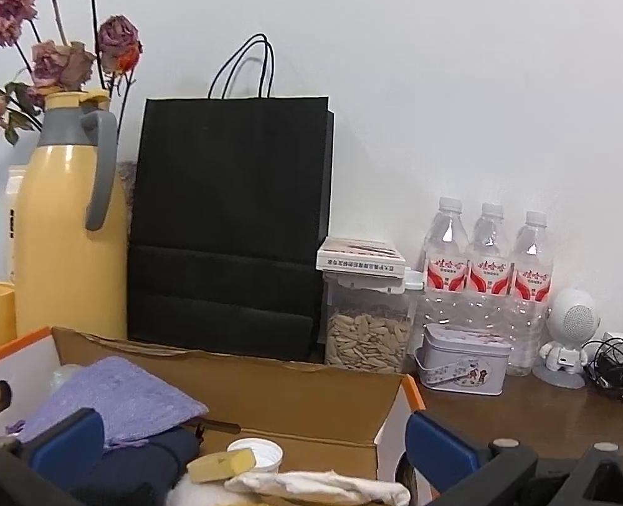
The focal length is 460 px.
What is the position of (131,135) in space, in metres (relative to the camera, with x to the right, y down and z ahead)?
(-0.280, -0.192, 0.681)

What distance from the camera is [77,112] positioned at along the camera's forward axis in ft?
1.475

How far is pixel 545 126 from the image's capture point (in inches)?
23.69

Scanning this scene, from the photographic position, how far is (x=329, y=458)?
346mm

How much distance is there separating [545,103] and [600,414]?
431 millimetres

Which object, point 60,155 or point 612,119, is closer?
point 60,155

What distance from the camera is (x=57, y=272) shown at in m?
0.440

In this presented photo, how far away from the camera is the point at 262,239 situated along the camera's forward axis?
55.7 cm

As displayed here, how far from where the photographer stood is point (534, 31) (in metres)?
0.587

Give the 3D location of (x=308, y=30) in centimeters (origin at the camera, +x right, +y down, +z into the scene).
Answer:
(0.4, -33.2, 63.2)

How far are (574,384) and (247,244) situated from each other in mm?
490

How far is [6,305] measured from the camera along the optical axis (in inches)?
18.09

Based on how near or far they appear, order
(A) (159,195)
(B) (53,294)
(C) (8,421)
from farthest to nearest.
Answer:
(A) (159,195)
(B) (53,294)
(C) (8,421)

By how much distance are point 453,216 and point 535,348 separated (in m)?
0.218

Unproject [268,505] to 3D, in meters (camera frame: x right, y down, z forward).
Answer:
(-0.018, 0.120, 0.196)

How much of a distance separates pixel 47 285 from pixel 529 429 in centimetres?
53.9

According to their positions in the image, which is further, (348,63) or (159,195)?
(348,63)

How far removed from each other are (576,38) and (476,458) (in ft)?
2.374

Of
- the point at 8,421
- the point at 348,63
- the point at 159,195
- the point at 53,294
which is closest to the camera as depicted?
the point at 8,421

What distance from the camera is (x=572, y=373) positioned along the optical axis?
22.66 inches

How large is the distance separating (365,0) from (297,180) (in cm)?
31.9

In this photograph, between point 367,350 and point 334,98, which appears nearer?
point 367,350

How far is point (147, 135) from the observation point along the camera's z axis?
575 millimetres
